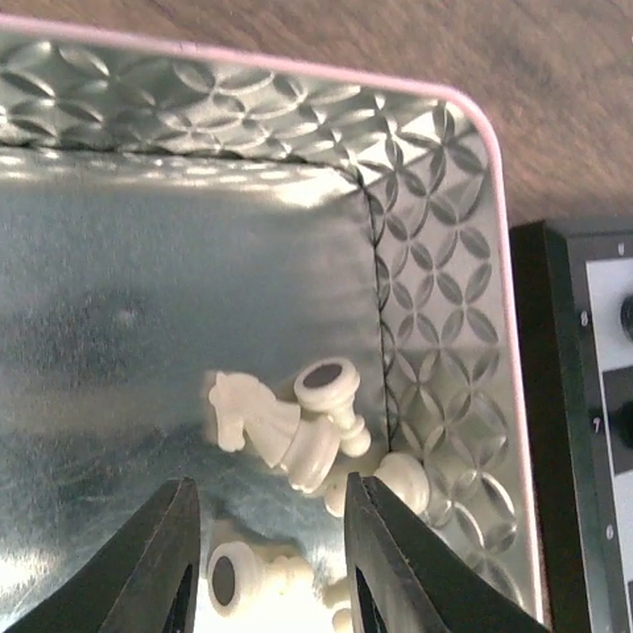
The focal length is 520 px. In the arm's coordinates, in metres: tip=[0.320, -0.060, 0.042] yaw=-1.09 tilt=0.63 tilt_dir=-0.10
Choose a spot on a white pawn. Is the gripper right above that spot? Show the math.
White pawn: pixel (240, 579)
Spot straight below the gripper: (225, 475)
Offset right in the image: about 0.002 m
Offset up in the image: about -0.024 m
Image right, in the arm's axes = (cos(yaw), sin(yaw)) = (cos(-1.09), sin(-1.09)) = (0.462, -0.887)
Image up, in the arm's axes = (-sin(yaw), cos(yaw)) = (0.887, 0.462)
Move = offset right * image right + offset up * image up = 0.002 * (0.462, -0.887) + (-0.024) * (0.887, 0.462) = (-0.020, -0.013) m
Target = tip + move = (0.320, -0.060) + (-0.020, -0.013) = (0.300, -0.073) m
Distance to move = sqrt((-0.020)^2 + (-0.013)^2) = 0.024 m
Lined up (within 0.02 m)? 0.024 >= 0.02, so no
